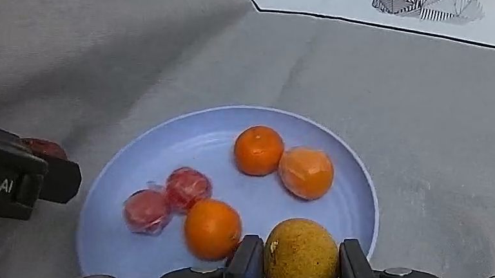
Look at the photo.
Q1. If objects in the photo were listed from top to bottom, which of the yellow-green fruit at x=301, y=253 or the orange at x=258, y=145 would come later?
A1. the yellow-green fruit

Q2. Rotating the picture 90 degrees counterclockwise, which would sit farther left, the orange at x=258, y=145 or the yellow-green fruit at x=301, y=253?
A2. the orange

